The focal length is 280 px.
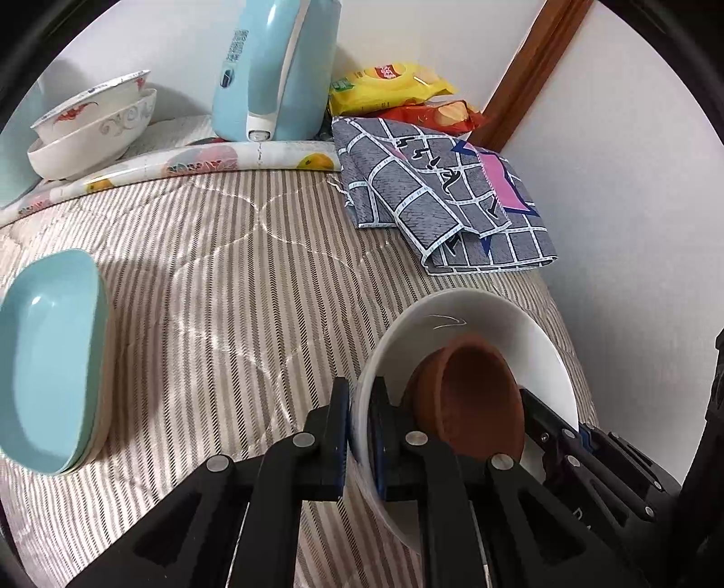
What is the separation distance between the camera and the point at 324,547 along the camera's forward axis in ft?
0.40

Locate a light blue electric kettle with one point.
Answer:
(276, 68)

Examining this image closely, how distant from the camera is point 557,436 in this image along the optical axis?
99mm

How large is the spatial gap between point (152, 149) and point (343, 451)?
0.39 meters

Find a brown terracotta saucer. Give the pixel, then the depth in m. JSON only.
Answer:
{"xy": [471, 398], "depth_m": 0.128}

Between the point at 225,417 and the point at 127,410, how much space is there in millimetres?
70

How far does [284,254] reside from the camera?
21.3cm

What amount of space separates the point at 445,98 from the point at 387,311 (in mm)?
325

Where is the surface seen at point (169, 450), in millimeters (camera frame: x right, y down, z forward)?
(-111, 80, 122)

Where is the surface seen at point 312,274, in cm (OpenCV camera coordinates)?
(-3.5, -3.1, 21.2)

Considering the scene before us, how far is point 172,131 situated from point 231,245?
26.1cm

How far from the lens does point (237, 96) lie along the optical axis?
0.677 feet

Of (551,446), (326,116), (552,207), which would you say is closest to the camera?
(551,446)

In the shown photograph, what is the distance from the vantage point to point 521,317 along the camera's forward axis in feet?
0.42

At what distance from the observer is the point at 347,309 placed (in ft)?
0.67

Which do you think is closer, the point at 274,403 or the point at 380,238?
the point at 274,403

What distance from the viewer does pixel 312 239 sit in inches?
9.04

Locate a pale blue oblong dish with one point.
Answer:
(45,362)

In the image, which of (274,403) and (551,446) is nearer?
(551,446)

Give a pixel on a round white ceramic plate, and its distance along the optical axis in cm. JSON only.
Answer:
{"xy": [474, 316], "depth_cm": 13.3}

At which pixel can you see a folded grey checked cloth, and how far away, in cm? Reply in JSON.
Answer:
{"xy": [434, 203], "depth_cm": 19.9}

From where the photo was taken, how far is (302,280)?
207 mm

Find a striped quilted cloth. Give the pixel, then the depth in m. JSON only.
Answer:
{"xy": [226, 294], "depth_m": 0.182}
